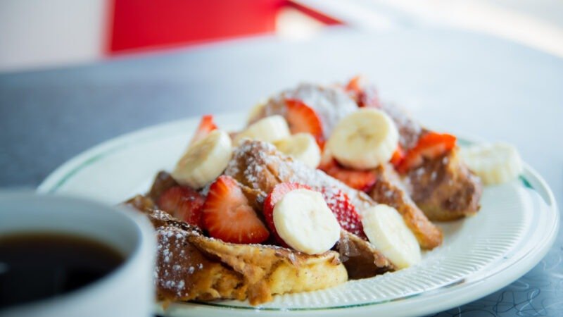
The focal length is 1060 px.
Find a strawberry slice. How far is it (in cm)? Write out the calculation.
Position in the image: (231, 214)
Edge pixels: (210, 186), (252, 242)
Apparent size = √((252 − 210)² + (242 − 186)²) = 70 px
Physical size ≈ 3.0 cm
Depth = focal length × physical size ÷ apparent size = 1060 × 3.0 ÷ 70 = 45.4 cm
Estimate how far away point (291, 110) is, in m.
0.56
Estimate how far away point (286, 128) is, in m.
0.56
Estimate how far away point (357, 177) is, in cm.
52.2
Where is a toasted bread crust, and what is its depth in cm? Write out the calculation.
Position in the image: (231, 265)
Edge pixels: (157, 253), (345, 280)
Apparent size = √((345 − 157)² + (280 − 253)²) = 190 px
Physical size ≈ 7.6 cm
Depth = focal length × physical size ÷ apparent size = 1060 × 7.6 ÷ 190 = 42.4 cm
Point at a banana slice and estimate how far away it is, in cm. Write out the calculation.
Position in the image: (364, 139)
Edge pixels: (330, 150), (396, 128)
Apparent size = √((396 − 330)² + (150 − 128)²) = 70 px
Physical size ≈ 3.5 cm
Depth = focal length × physical size ÷ apparent size = 1060 × 3.5 ÷ 70 = 53.0 cm
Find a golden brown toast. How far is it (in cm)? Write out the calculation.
Position in the image: (409, 139)
Edge pixels: (299, 86), (474, 213)
Apparent size = √((474 − 299)² + (213 − 86)²) = 216 px
Physical size ≈ 11.0 cm
Depth = focal length × physical size ÷ apparent size = 1060 × 11.0 ÷ 216 = 54.0 cm
